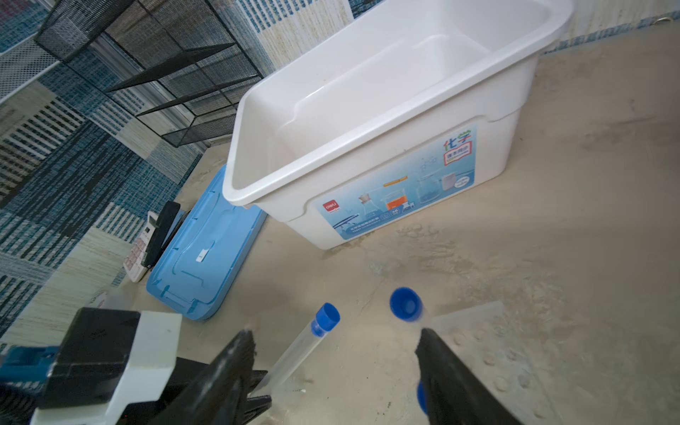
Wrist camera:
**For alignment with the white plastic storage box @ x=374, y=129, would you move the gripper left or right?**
Right

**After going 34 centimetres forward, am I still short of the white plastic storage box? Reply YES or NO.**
NO

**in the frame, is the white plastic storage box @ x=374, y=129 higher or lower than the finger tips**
Higher

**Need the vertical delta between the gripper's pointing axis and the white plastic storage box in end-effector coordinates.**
Up by 5.4 centimetres

